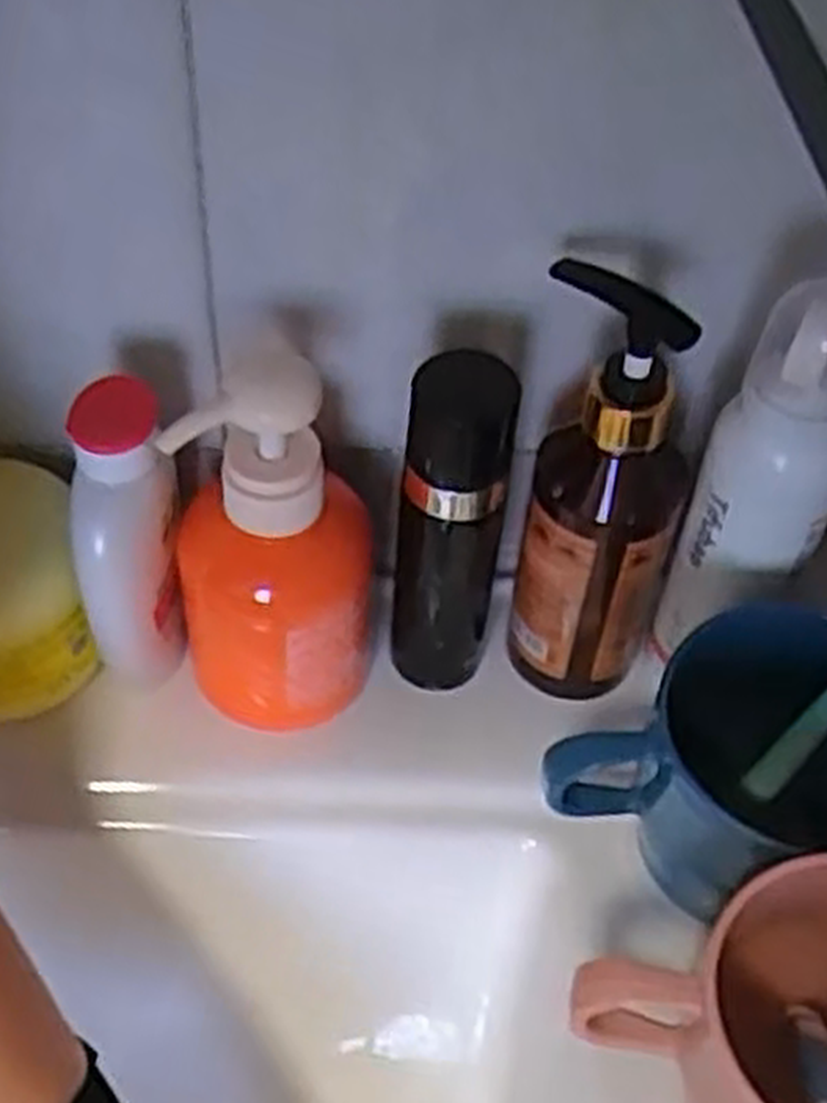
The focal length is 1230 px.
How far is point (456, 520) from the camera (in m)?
0.439
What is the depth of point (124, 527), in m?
0.438
